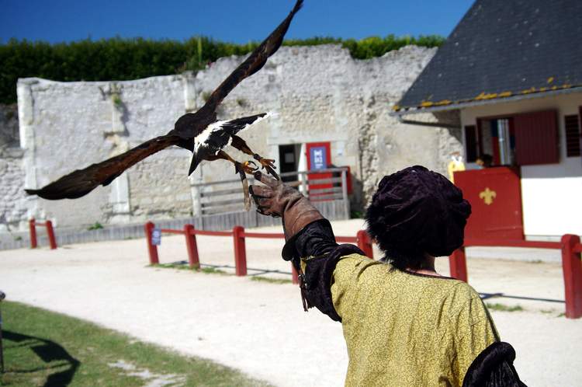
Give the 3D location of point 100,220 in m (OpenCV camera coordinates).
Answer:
(-5.73, 0.80, 20.25)

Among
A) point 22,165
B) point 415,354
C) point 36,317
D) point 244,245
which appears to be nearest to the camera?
point 415,354

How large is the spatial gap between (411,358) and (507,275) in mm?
8708

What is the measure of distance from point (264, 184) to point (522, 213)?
1165cm

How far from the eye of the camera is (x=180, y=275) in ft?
38.3

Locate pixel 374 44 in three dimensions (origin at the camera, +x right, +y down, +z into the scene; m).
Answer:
(2.87, -5.10, 23.14)

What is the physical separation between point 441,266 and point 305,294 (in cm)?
945

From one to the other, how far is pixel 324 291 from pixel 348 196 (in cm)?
2020

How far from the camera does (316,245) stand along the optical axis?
2154mm

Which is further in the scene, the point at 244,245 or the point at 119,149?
the point at 119,149

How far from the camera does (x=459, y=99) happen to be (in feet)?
42.2

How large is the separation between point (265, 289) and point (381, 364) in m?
7.99

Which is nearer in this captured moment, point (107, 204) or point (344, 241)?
point (344, 241)

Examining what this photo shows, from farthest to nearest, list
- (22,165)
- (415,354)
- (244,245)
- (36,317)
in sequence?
(22,165)
(244,245)
(36,317)
(415,354)

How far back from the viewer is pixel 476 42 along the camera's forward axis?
45.7ft

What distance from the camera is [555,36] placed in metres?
12.4

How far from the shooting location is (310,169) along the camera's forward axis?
21906mm

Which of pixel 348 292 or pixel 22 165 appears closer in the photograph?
pixel 348 292

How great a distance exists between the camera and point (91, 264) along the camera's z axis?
13930 millimetres

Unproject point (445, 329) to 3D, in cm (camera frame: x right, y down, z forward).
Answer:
(39, 34, 170)

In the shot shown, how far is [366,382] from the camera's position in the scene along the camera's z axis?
6.09 feet

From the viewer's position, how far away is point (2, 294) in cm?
648

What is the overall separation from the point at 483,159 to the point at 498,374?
40.6 ft
